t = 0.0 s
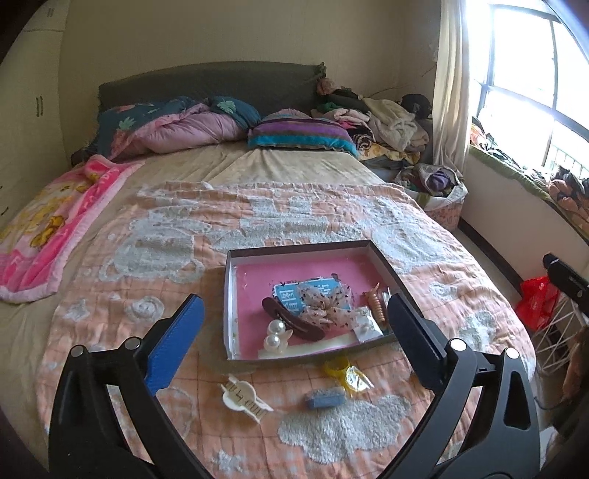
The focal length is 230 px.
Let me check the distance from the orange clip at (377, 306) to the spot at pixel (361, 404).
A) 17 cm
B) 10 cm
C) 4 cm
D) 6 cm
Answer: A)
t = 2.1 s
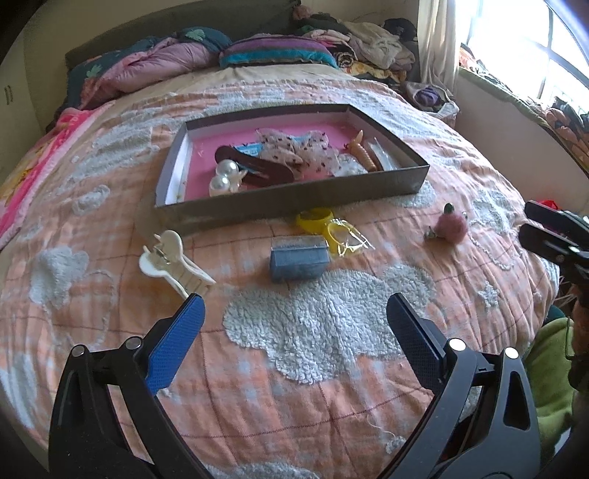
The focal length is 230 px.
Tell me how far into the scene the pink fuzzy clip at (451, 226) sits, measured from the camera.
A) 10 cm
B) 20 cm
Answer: B)
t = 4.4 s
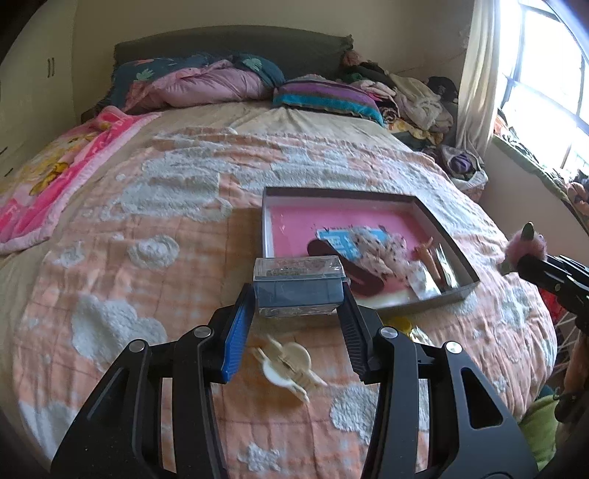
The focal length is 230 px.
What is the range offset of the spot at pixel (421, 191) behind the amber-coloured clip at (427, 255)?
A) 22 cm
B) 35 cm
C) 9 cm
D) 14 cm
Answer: A)
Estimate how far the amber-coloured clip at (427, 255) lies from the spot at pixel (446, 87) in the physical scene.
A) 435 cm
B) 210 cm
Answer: B)
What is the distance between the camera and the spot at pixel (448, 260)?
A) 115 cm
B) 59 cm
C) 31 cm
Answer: C)
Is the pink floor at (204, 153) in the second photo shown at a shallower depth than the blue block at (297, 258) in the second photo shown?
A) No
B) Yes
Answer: A)
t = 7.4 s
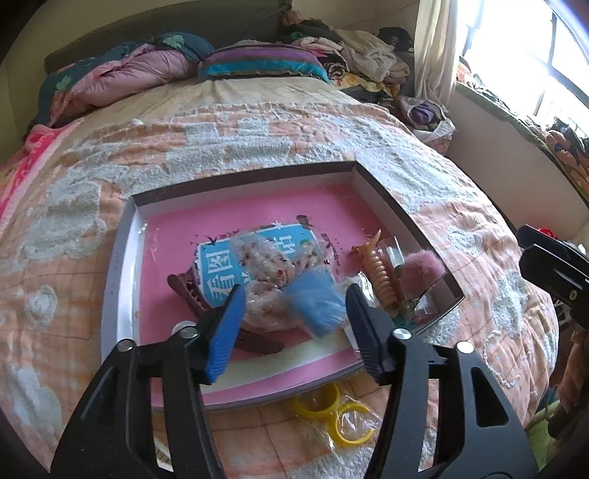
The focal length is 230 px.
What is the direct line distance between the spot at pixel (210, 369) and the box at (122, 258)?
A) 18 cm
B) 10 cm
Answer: A)
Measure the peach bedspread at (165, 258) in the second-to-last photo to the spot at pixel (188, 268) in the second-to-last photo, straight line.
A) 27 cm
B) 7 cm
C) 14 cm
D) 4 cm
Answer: D)
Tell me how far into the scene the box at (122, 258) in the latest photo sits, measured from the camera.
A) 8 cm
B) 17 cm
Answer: B)
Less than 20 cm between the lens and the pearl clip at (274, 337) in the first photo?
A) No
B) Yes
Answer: A)
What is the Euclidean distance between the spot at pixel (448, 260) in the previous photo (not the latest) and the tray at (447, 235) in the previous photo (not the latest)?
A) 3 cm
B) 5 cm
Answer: B)
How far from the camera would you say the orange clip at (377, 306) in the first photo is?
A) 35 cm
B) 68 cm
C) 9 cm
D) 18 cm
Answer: A)
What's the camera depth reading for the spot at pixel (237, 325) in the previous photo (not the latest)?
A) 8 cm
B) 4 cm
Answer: A)
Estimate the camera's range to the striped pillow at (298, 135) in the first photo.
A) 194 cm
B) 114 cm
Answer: B)
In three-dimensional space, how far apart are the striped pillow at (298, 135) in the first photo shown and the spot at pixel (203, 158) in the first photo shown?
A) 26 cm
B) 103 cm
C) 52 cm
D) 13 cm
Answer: C)
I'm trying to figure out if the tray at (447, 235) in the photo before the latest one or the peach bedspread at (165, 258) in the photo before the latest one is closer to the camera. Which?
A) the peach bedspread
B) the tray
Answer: A)
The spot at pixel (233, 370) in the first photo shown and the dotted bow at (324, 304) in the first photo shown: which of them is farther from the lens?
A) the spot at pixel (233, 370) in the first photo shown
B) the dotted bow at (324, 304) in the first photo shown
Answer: B)
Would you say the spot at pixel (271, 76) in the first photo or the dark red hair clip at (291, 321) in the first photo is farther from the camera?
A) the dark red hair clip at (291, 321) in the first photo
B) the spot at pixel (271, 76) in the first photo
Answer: B)
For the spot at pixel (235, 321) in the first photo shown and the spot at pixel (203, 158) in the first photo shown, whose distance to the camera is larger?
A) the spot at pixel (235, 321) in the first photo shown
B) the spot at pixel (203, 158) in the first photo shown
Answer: B)
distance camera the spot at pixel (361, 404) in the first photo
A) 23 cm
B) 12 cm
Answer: A)
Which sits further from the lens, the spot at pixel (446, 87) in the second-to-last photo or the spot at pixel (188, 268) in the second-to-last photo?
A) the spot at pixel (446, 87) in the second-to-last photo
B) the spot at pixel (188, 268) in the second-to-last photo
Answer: A)
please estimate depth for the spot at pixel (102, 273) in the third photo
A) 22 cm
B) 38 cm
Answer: A)
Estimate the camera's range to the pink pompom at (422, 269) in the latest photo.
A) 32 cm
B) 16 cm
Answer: B)
